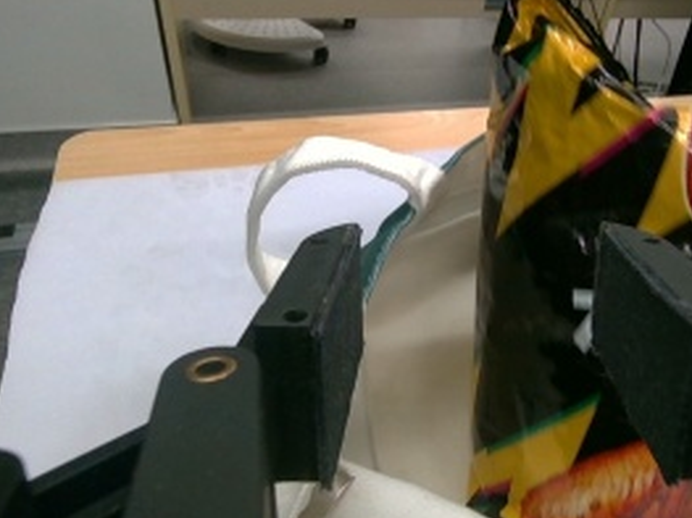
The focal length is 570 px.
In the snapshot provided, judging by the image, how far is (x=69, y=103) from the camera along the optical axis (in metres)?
1.37

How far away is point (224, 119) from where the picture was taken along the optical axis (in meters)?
1.61

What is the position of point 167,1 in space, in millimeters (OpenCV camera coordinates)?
(-388, -566, 1287)

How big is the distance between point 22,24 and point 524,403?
4.517 feet

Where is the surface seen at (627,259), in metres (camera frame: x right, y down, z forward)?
(0.044, 0.000, 0.085)

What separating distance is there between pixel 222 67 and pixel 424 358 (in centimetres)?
175.8

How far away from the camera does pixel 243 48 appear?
1.82 m

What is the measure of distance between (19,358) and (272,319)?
0.26m

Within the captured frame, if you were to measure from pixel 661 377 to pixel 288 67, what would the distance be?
1.93 meters

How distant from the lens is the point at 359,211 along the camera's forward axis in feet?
1.25

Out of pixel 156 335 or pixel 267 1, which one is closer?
pixel 156 335

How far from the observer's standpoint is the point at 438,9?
1.44m

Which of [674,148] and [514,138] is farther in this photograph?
[514,138]

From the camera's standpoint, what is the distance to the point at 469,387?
271 mm

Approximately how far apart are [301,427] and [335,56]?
201.2cm

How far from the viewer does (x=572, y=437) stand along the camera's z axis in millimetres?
175

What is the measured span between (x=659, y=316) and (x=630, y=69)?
196.4 centimetres

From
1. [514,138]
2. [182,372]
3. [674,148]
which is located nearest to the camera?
[182,372]

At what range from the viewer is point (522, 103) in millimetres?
154

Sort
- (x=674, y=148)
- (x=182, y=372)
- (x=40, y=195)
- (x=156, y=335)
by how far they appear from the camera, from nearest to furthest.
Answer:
(x=182, y=372), (x=674, y=148), (x=156, y=335), (x=40, y=195)

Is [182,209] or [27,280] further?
[182,209]

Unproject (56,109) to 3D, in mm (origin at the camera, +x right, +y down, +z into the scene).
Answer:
(-649, -342, 1374)

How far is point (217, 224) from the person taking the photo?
36.5 centimetres
